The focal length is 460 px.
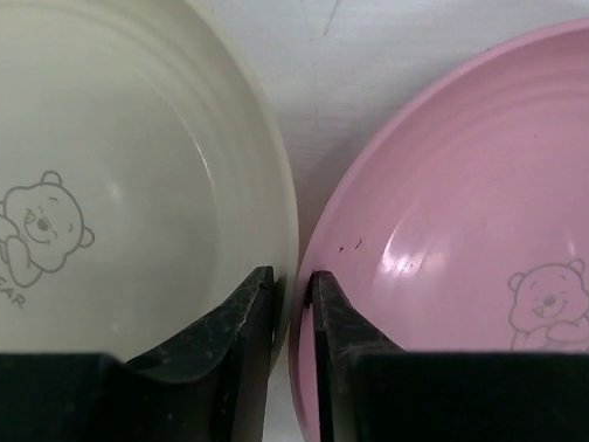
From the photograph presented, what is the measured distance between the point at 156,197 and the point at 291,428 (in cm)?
10.5

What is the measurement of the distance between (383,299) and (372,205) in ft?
0.12

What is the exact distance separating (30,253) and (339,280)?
0.12 meters

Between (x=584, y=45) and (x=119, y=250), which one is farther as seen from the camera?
(x=119, y=250)

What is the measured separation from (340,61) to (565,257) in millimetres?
114

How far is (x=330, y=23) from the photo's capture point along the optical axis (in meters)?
0.17

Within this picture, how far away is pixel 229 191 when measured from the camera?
0.17 metres

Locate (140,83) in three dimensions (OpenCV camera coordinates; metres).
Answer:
(-0.055, -0.049, 0.166)

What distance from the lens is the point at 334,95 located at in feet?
0.56

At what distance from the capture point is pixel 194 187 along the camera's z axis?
0.17 meters

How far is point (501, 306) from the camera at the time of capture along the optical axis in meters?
0.17

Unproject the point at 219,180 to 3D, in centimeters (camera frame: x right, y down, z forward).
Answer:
(-2.8, -1.5, 17.0)

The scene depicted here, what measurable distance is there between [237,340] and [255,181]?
0.09m

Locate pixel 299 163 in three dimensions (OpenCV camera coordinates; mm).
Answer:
(2, -22, 172)

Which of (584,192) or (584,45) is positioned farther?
(584,192)

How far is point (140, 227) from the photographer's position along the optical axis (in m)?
0.17

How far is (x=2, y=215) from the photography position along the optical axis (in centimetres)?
17.2

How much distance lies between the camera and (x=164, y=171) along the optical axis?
17.0 cm

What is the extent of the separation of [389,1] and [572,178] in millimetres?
94

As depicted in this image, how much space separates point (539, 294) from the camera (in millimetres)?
174
